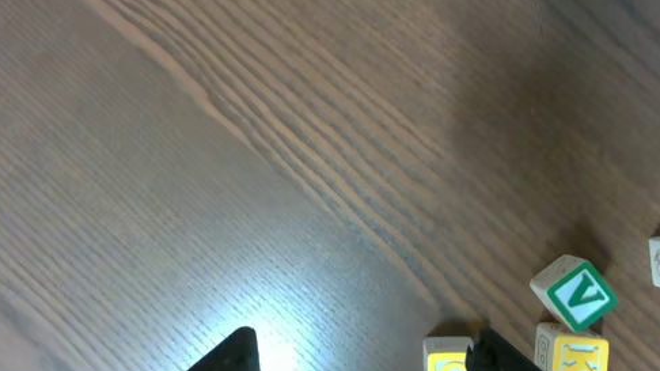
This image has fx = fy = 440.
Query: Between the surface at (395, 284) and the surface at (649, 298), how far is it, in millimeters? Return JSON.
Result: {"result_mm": 158}
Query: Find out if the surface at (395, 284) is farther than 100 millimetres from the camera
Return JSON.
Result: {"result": true}
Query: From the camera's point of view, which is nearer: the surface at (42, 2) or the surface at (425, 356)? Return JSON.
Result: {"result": "surface at (425, 356)"}
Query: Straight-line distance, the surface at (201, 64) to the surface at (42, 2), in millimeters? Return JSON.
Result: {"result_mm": 120}
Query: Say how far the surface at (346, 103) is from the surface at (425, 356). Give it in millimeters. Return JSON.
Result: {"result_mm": 164}
